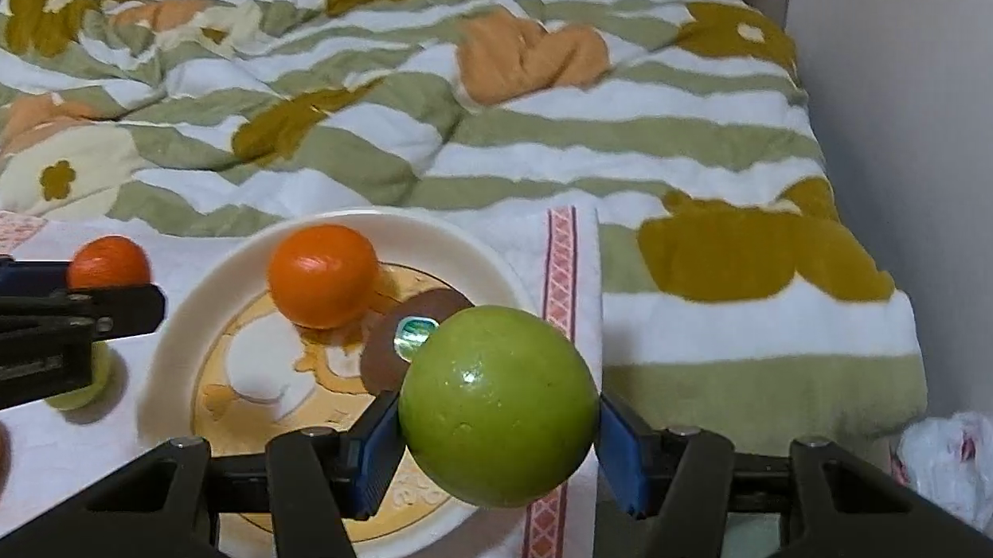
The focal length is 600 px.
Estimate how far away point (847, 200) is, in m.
0.868
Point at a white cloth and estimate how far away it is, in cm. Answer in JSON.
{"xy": [60, 457], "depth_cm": 26.0}
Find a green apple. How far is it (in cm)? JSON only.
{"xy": [498, 399], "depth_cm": 11.8}
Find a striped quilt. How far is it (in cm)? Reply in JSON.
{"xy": [321, 79], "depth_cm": 83.2}
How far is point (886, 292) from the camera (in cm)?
40.6
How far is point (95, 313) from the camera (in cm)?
15.3
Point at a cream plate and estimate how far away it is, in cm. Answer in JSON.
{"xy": [210, 385], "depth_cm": 28.5}
